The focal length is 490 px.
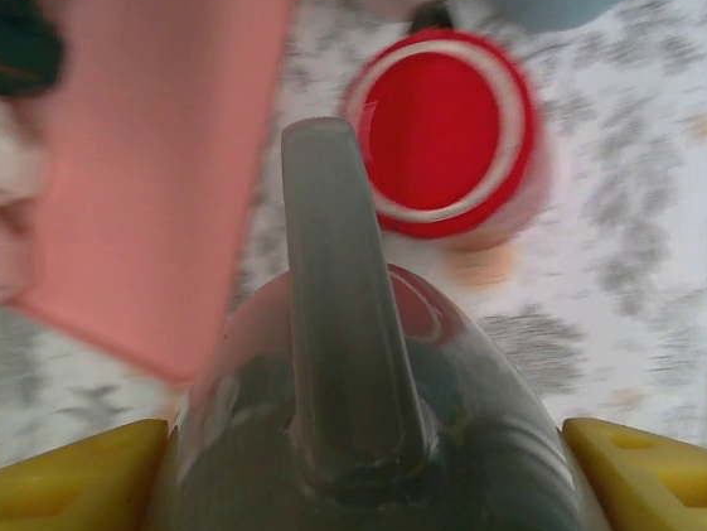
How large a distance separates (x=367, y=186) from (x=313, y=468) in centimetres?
4.1

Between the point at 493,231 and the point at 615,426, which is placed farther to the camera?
the point at 493,231

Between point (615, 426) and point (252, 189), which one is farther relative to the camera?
point (252, 189)

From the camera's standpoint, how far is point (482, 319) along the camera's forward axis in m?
0.262

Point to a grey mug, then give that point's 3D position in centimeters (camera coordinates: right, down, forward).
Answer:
(356, 377), at (0.0, 1.3, 5.8)

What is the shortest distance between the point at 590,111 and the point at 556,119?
1.6cm

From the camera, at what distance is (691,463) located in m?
0.070

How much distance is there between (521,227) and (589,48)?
0.094 m

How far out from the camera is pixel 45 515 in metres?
0.063

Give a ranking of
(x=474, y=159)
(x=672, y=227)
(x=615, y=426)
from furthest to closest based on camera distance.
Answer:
(x=672, y=227), (x=474, y=159), (x=615, y=426)

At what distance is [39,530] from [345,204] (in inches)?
2.21

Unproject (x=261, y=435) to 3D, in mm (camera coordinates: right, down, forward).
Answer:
(-12, 22, 63)

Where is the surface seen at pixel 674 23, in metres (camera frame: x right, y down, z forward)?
(0.150, -0.113, 0.225)

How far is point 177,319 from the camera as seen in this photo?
1.131 ft

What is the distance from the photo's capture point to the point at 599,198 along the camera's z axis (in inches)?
9.40

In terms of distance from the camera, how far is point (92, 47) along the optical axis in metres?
0.377

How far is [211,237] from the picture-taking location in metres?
0.333

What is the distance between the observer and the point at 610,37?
0.774 feet
